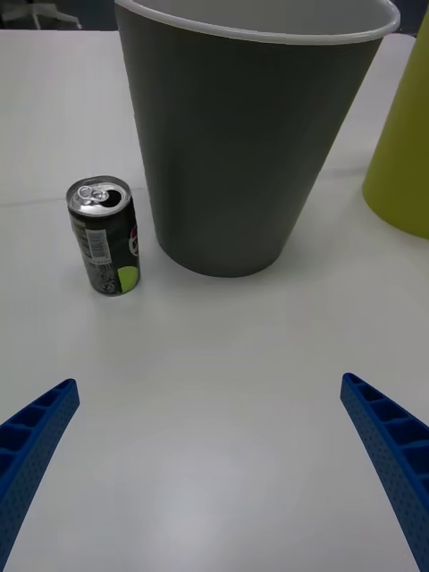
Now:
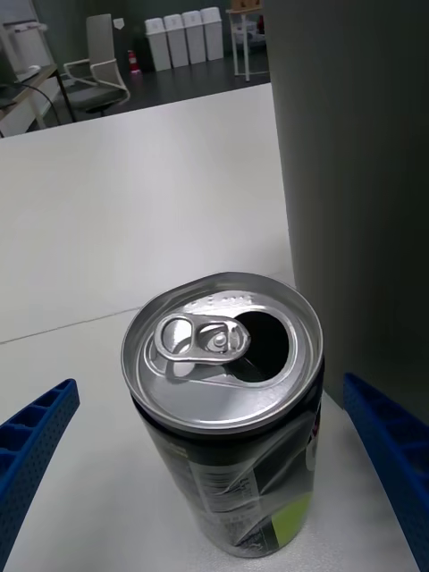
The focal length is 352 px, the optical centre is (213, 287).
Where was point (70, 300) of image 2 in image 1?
[24, 188]
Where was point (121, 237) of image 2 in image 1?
[58, 151]
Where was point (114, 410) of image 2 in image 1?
[53, 245]
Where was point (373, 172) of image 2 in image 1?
[153, 148]
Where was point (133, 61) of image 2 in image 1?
out of view
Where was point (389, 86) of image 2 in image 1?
[151, 125]
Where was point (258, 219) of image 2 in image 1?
hidden
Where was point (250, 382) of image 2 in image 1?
[106, 207]
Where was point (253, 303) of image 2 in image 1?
[113, 186]
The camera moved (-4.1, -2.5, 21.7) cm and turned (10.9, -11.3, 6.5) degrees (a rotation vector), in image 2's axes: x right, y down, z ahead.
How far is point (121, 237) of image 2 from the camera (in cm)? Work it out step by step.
Match in image 1: (58, 151)
Lens distortion: small
With the camera's turn undone = (58, 151) rotated by (-10.9, 11.3, -6.5) degrees = (131, 242)
Parallax in x = 131 - 121 = 10 px
Pixels from centre = 131 - 213 = -82 px
Depth = (focal length * move right - pixels from centre * move ahead) / parallax = (352 * (-4.1) - (-82) * 21.7) / 10 = (-1443.2 - (-1779.4)) / 10 = 336.2 / 10 = 33.6 cm
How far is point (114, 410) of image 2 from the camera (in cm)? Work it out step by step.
Match in image 1: (53, 245)
Lens distortion: small
With the camera's turn undone = (53, 245) rotated by (-10.9, 11.3, -6.5) degrees = (131, 326)
Parallax in y = 326 - 410 = -84 px
Pixels from centre = 326 - 287 = 39 px
Depth = (focal length * move down - pixels from centre * move ahead) / parallax = (352 * (-2.5) - 39 * 21.7) / (-84) = (-880 - 846.3) / (-84) = -1726.3 / (-84) = 20.6 cm
